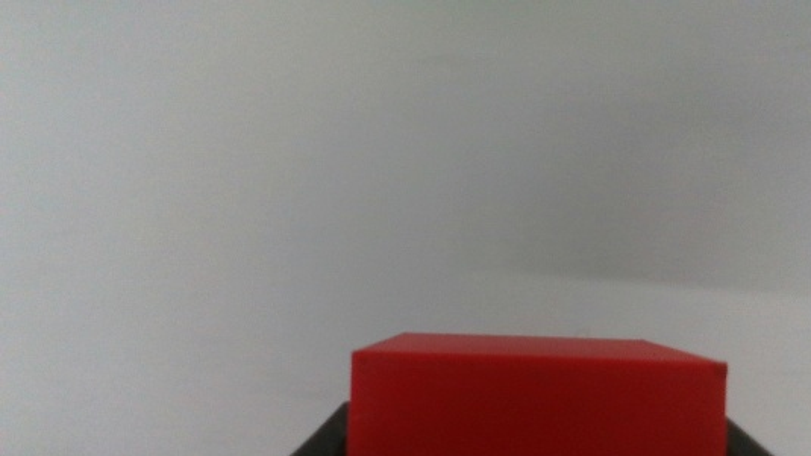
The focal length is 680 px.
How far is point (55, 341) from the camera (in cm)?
21.7
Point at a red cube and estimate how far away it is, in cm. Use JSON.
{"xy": [534, 440], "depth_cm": 9.3}
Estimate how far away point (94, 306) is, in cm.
21.8
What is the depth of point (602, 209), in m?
0.22
